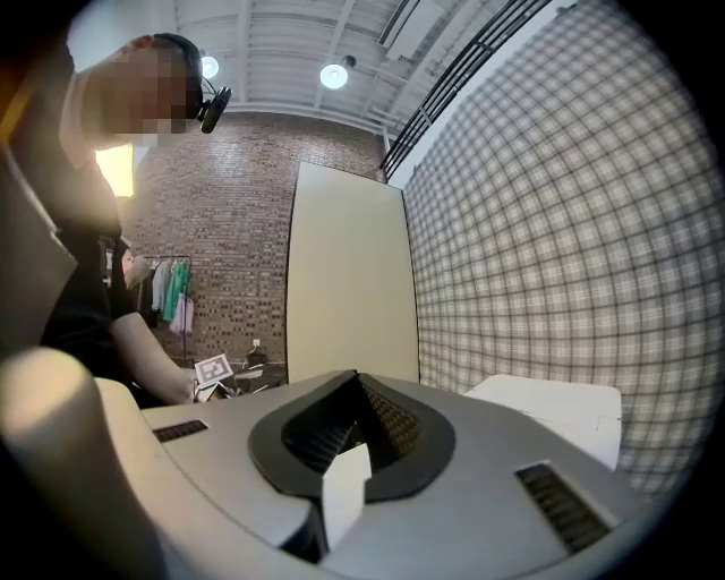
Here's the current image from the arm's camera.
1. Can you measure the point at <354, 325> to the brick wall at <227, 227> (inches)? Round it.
I get 93 in.
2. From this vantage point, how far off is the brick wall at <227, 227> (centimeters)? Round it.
Depth: 196 cm.
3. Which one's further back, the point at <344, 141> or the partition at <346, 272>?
The point at <344, 141>, I'd say.
